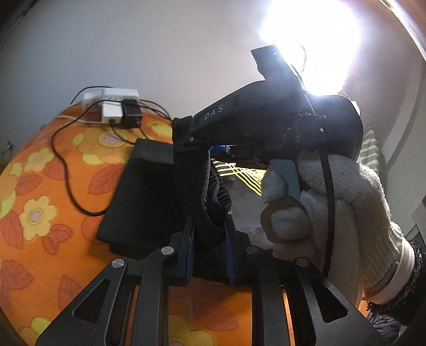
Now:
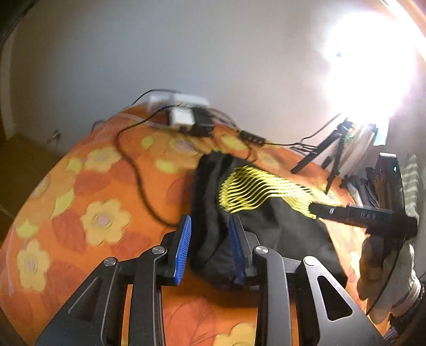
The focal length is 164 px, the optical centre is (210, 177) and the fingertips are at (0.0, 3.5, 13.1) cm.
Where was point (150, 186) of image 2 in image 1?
[75, 179]
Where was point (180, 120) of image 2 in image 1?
[108, 113]
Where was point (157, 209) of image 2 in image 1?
[80, 200]
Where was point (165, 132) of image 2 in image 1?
[96, 128]
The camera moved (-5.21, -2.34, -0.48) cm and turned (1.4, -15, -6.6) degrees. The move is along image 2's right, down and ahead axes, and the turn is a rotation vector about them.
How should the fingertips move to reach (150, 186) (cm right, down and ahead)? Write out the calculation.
Same point in image 1: (75, 179)
Lens distortion: too large to triangulate
Depth by eye ≈ 21.8 cm
Right of the camera ≈ -8.4 cm
Down from the camera ≈ 1.3 cm
From the fingertips = (right, down, depth) − fingertips = (-8.4, 1.3, 21.8) − (0.0, 3.5, 13.1) = (-8.4, -2.2, 8.7) cm
Between the fingers? no
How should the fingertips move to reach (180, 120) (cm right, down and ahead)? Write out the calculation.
Same point in image 1: (108, 113)
Lens distortion: too large to triangulate
Depth by eye ≈ 32.1 cm
Right of the camera ≈ -6.2 cm
Down from the camera ≈ -11.8 cm
From the fingertips = (right, down, depth) − fingertips = (-6.2, -11.8, 32.1) − (0.0, 3.5, 13.1) = (-6.2, -15.3, 19.0) cm
Between the fingers? no
